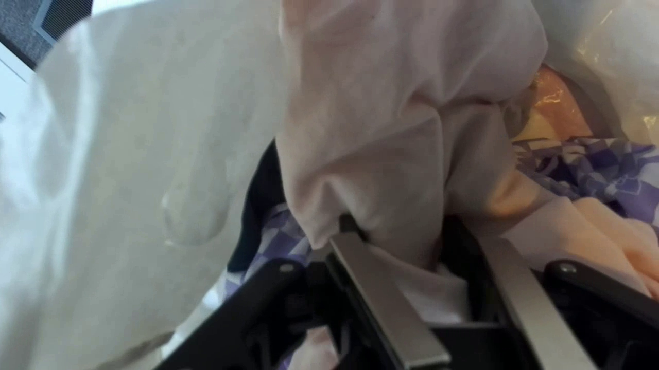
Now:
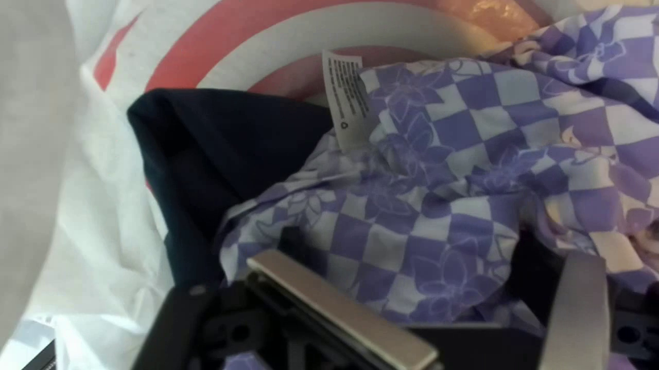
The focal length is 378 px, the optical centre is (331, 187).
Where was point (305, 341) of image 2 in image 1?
on the gripper
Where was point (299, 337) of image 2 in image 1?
on the gripper
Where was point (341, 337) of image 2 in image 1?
on the gripper
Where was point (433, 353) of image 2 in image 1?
on the gripper
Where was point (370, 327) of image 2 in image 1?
on the gripper
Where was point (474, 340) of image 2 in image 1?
on the gripper
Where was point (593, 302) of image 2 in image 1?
on the gripper
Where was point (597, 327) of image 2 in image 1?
on the gripper
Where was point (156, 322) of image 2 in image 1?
on the gripper
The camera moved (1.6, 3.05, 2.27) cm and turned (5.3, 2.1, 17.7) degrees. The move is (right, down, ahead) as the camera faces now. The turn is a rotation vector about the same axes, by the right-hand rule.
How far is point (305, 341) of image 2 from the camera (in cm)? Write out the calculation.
Match in image 1: it moves with the camera, so can't triangulate
Depth by eye ≈ 9.2 cm
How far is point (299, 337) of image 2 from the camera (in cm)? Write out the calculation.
Match in image 1: it moves with the camera, so can't triangulate
Depth by eye ≈ 9.3 cm
